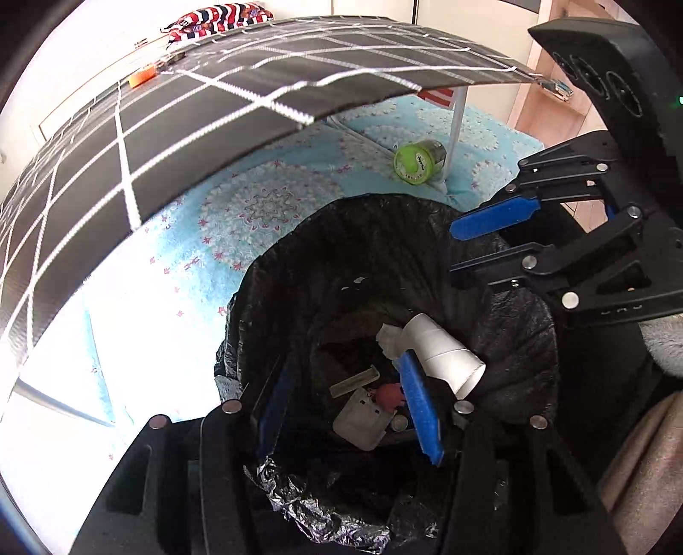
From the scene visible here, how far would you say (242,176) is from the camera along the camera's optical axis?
0.397 metres

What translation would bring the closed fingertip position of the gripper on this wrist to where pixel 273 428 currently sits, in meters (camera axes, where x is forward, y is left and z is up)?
(-0.051, 0.026, -0.013)

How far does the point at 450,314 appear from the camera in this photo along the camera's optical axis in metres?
0.242

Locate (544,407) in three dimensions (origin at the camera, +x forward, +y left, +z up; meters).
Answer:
(0.135, -0.141, -0.084)

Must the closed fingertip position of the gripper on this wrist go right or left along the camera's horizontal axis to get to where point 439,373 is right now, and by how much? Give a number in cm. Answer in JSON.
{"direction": "right", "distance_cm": 8.5}

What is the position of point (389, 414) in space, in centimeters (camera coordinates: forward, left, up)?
(25.6, -4.5, -13.2)

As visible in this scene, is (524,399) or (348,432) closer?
(524,399)

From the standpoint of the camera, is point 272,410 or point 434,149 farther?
point 434,149

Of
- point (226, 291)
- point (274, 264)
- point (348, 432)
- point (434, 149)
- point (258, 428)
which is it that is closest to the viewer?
point (258, 428)

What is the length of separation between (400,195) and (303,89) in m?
0.130

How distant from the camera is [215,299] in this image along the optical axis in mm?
304

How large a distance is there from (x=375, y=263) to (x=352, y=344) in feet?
0.335

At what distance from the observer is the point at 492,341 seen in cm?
21.0

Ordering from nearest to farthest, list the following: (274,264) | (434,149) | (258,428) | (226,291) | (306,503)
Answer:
(258,428)
(306,503)
(274,264)
(226,291)
(434,149)

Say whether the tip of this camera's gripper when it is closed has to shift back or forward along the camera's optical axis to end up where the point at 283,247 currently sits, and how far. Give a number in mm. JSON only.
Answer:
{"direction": "forward", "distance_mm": 25}

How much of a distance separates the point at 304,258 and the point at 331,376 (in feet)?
0.484

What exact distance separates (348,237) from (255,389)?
0.434 feet

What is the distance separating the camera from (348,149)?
1.465 feet

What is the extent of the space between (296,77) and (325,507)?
7.56 inches

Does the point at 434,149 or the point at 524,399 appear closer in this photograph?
the point at 524,399

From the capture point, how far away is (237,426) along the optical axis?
0.068 m

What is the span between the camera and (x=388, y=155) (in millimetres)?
452

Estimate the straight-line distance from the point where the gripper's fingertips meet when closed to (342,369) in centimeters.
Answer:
15.0

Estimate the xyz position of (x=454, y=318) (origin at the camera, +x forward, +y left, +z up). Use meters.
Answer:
(0.240, -0.104, -0.026)

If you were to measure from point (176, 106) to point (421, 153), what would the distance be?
39.2cm

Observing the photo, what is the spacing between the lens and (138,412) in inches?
9.27

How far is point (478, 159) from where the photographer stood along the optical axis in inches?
18.63
